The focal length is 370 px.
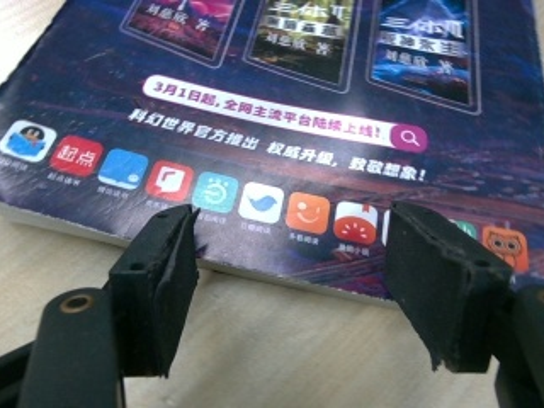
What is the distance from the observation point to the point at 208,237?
0.318 feet

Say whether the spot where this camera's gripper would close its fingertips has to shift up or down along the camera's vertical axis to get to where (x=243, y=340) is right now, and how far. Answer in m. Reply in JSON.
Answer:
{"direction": "down", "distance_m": 0.033}

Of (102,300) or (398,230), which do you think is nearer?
(102,300)

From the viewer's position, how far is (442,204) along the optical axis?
0.105 m

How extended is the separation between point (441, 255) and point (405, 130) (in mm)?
59

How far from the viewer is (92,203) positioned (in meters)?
0.098

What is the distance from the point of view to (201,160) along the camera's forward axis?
0.348 feet

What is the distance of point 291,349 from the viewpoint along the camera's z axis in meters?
0.109

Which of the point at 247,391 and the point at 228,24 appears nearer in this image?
the point at 247,391

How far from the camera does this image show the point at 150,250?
71mm

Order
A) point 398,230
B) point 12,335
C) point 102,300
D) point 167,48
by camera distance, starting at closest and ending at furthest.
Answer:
point 102,300 < point 398,230 < point 12,335 < point 167,48

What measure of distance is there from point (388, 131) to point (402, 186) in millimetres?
21

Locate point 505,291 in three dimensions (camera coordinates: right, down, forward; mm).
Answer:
(40, 15, 64)

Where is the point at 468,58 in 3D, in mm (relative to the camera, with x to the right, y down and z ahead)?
(75, -55, 142)

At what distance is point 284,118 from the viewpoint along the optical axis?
0.118 m

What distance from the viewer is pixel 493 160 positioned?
0.373 feet

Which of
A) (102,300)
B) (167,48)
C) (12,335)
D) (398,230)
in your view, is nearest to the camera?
(102,300)

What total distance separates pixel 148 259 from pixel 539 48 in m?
0.169

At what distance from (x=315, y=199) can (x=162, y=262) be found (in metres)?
0.049

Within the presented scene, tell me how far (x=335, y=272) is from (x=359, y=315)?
0.027 meters

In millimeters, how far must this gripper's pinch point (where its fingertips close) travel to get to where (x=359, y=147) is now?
32

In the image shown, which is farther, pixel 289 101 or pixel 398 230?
pixel 289 101

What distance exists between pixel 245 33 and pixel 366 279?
0.336 feet

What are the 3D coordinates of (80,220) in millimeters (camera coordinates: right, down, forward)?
(-50, 4, 95)

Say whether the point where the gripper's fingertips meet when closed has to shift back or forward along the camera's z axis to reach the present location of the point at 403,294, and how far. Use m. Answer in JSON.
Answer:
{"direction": "back", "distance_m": 0.028}

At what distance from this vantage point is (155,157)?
0.346 ft

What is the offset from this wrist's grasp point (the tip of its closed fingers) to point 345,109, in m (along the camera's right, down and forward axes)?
(0.017, -0.039, 0.009)
